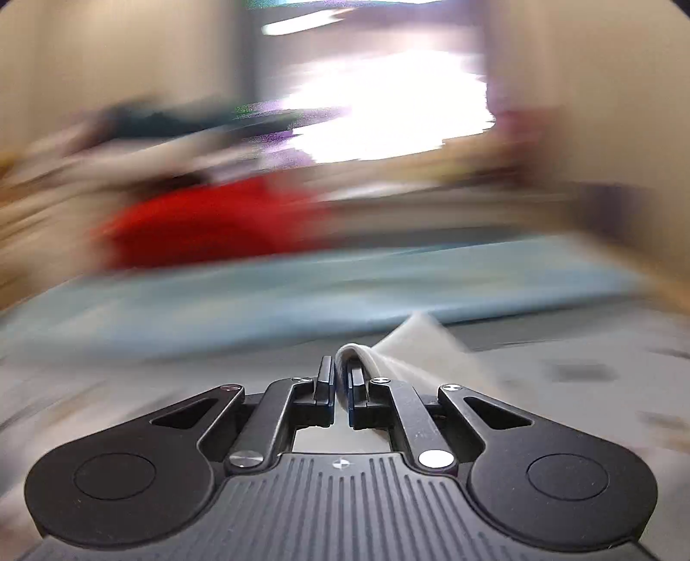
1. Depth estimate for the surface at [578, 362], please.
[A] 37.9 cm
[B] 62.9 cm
A
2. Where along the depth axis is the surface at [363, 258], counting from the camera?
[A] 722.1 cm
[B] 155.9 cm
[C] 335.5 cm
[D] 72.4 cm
D
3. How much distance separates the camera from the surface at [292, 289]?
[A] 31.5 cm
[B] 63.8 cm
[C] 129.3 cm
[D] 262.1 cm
B
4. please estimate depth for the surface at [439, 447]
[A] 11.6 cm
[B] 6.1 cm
B
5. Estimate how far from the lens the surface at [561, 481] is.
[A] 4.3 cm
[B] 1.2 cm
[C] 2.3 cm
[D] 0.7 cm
A
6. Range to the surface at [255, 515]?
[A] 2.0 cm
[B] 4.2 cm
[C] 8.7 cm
B
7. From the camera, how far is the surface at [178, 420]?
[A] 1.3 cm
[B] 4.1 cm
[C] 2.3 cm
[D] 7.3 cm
D
